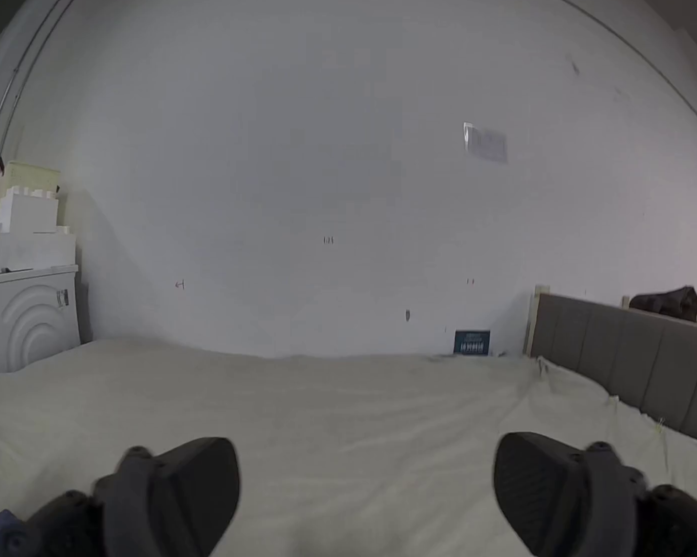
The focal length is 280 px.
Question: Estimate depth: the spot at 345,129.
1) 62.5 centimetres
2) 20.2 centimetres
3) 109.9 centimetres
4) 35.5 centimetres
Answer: 3

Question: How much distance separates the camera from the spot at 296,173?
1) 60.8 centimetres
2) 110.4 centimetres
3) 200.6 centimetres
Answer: 2

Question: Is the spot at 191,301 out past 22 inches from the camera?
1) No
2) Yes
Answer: 2

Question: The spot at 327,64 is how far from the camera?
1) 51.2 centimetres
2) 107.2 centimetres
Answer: 2

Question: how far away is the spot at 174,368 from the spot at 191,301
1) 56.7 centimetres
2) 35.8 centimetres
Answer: 2

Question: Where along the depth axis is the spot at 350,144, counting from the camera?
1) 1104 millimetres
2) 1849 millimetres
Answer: 1

